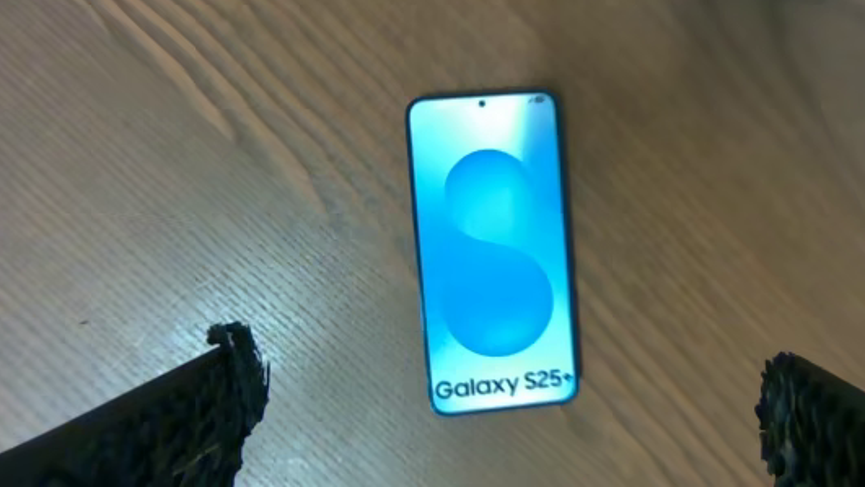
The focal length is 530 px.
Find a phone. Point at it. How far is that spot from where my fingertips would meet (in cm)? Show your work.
Where the fingertips would meet: pixel (507, 382), depth: about 9.5 cm
Phone: pixel (484, 136), depth: about 26.2 cm
Ahead = object depth - fingertip depth = 26.2 - 9.5 = 16.7 cm
Right of the fingertips: about -1.3 cm
Down from the fingertips: about -6.3 cm
Total distance = sqrt(ahead^2 + right^2 + down^2) = sqrt(16.7^2 + (-1.3)^2 + (-6.3)^2) = 17.9 cm
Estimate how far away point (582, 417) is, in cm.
27.8
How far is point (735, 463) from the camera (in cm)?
28.9
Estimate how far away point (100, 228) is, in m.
0.247
